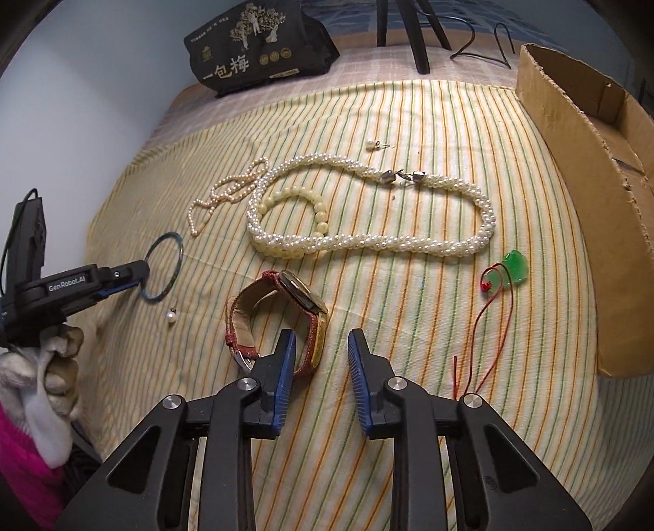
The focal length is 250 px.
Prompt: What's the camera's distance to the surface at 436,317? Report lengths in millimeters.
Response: I'd say 116 mm.

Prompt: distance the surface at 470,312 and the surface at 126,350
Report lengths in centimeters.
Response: It comes to 29.1 cm.

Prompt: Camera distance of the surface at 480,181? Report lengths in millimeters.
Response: Somewhere near 132 mm.

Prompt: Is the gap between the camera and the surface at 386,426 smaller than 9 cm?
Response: Yes

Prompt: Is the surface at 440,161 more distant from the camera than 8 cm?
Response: Yes

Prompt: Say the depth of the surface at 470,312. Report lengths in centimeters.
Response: That's 11.0 cm.

